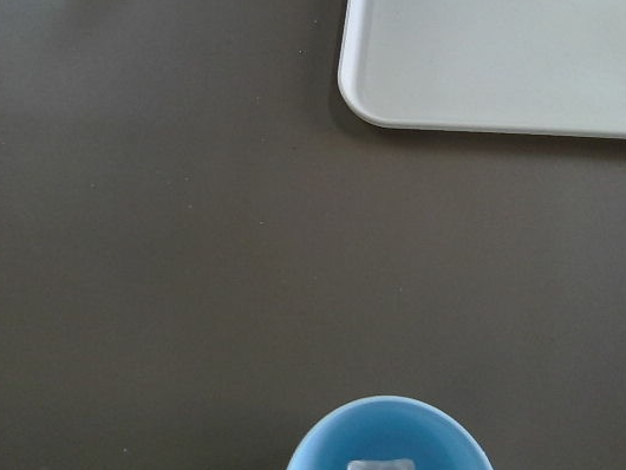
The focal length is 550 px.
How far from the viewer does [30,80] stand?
37.4cm

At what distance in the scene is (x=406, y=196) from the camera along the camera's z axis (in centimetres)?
30.9

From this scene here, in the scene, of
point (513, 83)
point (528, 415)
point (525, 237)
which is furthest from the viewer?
point (513, 83)

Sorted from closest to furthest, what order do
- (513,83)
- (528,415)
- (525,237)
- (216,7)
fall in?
1. (528,415)
2. (525,237)
3. (513,83)
4. (216,7)

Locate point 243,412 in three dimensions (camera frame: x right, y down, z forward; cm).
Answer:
(-3.6, 9.2, 28.6)

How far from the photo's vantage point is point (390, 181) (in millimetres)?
314

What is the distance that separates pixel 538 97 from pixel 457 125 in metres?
0.053

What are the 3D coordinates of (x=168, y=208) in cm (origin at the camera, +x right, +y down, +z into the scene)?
(-8.6, -1.6, 32.9)

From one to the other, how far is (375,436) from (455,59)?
22.8 cm

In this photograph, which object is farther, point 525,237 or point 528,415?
point 525,237

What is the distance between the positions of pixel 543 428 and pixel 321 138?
0.196m

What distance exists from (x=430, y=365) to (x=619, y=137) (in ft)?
0.534

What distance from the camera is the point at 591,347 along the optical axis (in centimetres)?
27.1

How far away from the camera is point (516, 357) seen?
10.81 inches

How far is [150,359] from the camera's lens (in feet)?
0.989

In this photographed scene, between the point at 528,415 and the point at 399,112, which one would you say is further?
the point at 399,112

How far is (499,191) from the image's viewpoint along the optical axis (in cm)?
30.3

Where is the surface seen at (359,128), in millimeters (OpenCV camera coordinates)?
(28, -65, 327)

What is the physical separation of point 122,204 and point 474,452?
0.243m

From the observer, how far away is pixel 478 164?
30.9cm

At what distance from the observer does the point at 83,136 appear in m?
0.354

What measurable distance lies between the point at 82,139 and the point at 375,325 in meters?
0.220

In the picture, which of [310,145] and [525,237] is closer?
[525,237]
